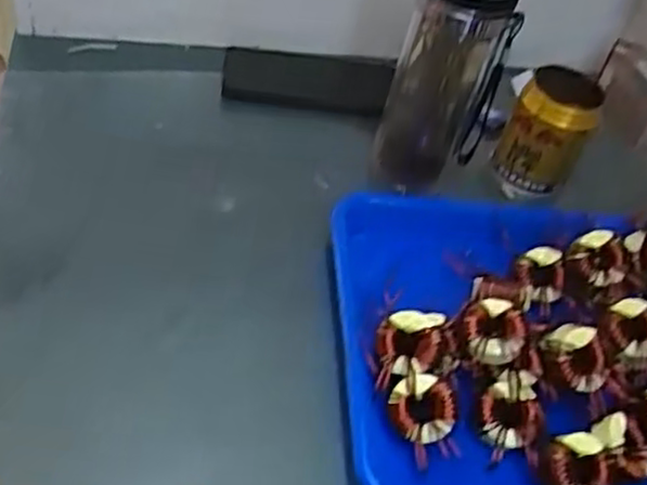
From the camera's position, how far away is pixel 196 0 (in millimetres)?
712

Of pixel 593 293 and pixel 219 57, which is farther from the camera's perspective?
pixel 219 57

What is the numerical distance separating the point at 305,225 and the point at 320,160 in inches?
2.68

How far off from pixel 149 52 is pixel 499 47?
0.348 metres

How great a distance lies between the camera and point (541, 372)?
1.591 ft

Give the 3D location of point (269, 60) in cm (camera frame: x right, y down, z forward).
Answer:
(-5.3, -18.0, 74.8)

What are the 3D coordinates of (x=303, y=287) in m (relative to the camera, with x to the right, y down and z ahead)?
(-0.014, 0.032, 0.548)

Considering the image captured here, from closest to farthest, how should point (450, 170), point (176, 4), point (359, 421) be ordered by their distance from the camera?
point (359, 421) → point (450, 170) → point (176, 4)

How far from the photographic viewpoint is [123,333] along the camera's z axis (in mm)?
485

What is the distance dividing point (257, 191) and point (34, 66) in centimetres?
24.0

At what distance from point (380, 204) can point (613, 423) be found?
0.215 meters

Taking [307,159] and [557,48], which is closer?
[307,159]

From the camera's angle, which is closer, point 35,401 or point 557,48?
point 35,401

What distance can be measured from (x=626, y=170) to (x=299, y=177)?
1.065 feet

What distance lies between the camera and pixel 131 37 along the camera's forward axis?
2.384ft

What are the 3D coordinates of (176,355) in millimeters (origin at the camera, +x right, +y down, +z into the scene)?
(-94, 72, 482)

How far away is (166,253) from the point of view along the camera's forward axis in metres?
0.561

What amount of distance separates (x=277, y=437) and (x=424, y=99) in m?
0.274

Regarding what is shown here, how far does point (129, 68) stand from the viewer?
27.55 inches

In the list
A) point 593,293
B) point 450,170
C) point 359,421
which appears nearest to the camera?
point 359,421

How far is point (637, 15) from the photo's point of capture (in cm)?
77.4

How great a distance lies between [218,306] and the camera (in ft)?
1.702

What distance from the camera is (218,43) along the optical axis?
2.461ft
